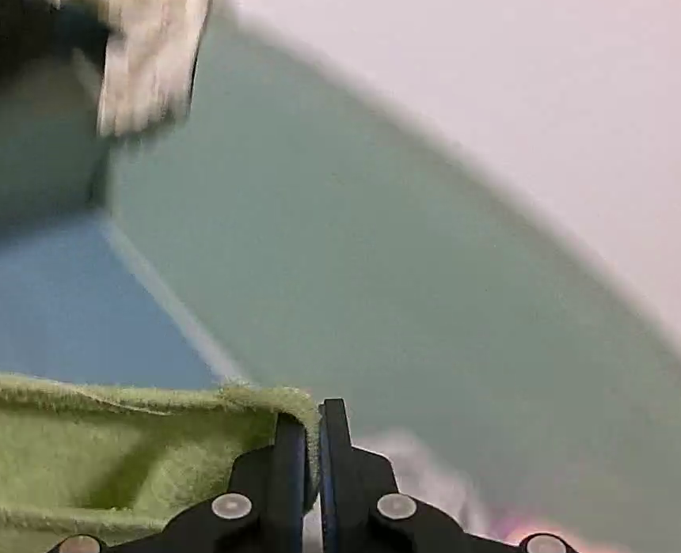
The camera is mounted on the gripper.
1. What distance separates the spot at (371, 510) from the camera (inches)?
~3.2 in.
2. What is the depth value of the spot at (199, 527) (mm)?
~73 mm.
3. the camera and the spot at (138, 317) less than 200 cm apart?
Yes.
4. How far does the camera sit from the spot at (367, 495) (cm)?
~8.8 cm.
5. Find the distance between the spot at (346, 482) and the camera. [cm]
~9.1 cm.
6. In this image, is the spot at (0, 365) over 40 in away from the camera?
No.
